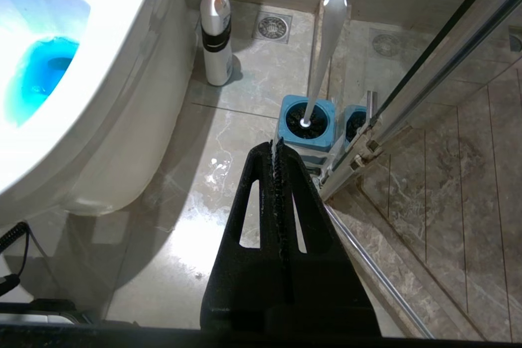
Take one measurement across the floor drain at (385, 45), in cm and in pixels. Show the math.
True span ~ 7.7 cm
Edges: (372, 45), (399, 45)
Span in the image = 399 - 372 = 27 px
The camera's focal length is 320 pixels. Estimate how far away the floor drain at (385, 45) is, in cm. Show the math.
Distance from the camera = focal length * true span / span in the image = 320 * 7.7 / 27 = 91.3 cm
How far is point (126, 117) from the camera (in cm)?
50.9
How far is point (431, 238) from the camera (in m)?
0.673
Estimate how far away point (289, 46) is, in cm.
87.5
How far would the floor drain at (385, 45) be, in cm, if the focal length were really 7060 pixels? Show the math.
Distance from the camera = focal length * true span / span in the image = 7060 * 7.7 / 27 = 2013.4 cm
